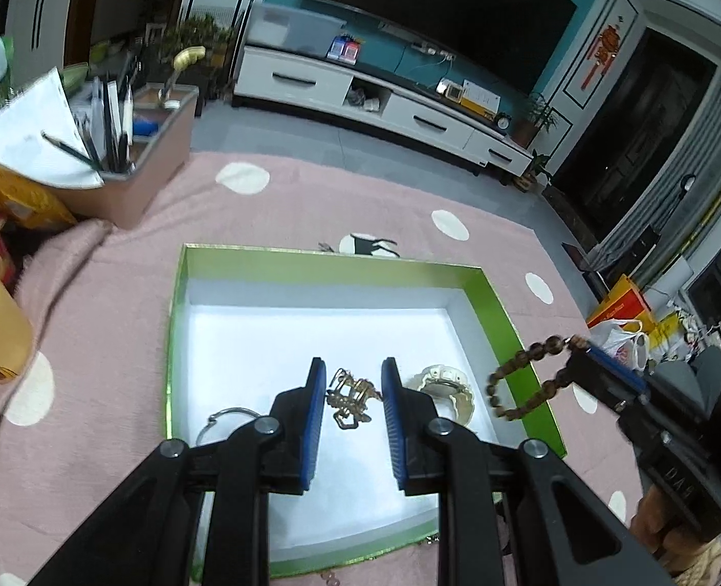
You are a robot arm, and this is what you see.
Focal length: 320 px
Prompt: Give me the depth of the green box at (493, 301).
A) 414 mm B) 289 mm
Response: B)

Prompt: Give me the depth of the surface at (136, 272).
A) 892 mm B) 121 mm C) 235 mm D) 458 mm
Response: C)

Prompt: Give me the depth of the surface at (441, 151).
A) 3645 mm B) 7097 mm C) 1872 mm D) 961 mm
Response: C)

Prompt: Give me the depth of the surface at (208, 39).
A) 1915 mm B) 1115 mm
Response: B)

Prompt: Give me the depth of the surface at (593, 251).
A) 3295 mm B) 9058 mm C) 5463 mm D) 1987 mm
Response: D)

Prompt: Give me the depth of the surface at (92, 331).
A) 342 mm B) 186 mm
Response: B)

